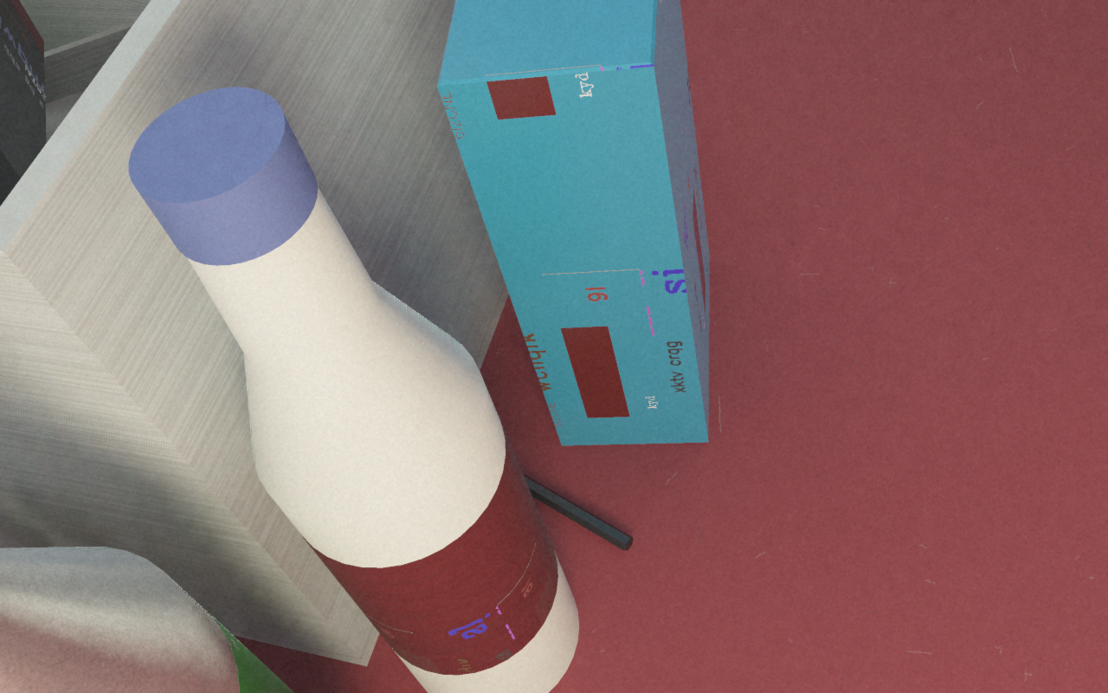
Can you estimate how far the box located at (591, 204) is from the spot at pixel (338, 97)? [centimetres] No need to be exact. approximately 8 cm
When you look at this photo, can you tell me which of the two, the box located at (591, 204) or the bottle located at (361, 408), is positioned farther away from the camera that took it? the box
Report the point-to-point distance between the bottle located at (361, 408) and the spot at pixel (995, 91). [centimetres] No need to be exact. approximately 37 cm
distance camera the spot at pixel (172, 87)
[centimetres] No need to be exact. approximately 26 cm
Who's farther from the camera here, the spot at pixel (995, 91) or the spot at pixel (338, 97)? the spot at pixel (995, 91)
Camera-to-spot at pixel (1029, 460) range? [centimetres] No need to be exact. approximately 39 cm
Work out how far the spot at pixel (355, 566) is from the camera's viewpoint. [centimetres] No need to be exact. approximately 28 cm
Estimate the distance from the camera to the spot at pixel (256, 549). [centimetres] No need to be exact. approximately 32 cm
